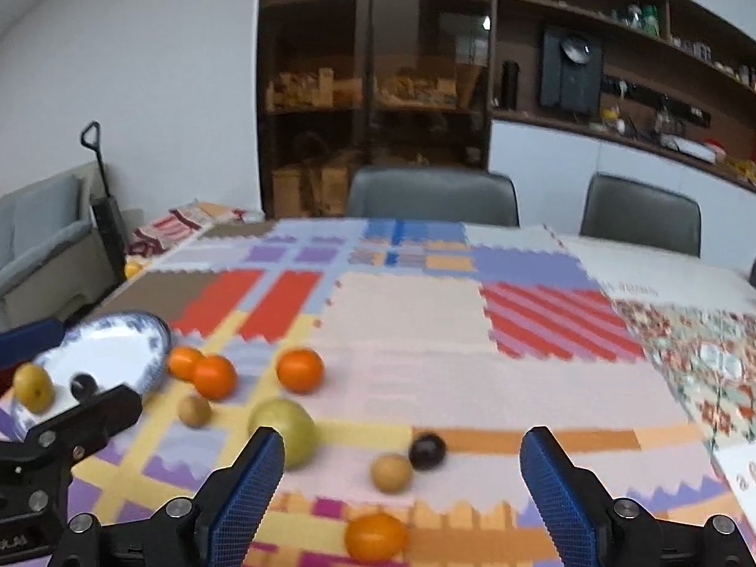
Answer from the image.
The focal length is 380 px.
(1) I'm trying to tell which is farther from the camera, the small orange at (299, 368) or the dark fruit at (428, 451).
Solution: The small orange
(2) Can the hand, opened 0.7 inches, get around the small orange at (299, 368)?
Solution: No
